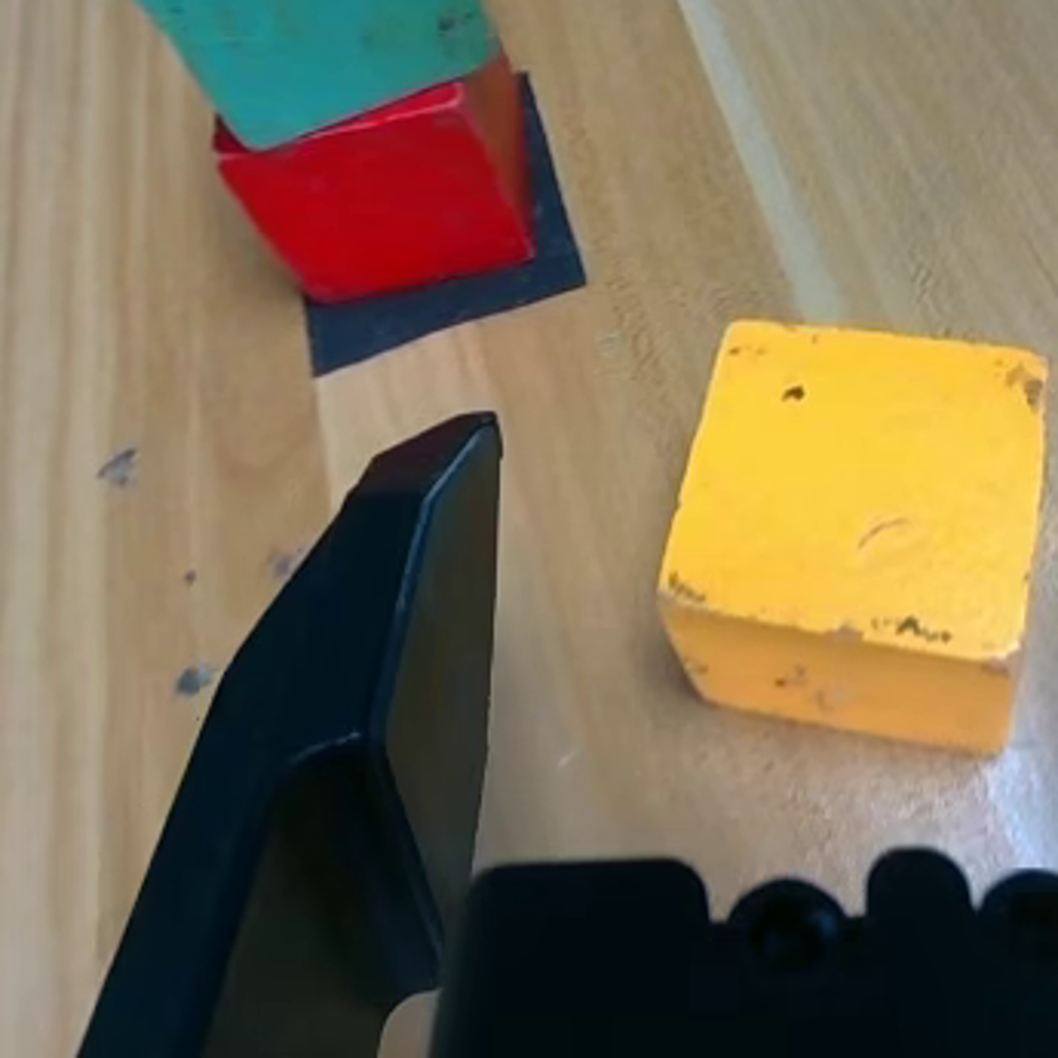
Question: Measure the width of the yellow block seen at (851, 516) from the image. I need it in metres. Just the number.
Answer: 0.040

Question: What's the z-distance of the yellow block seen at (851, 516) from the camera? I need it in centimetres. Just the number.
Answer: 13.6

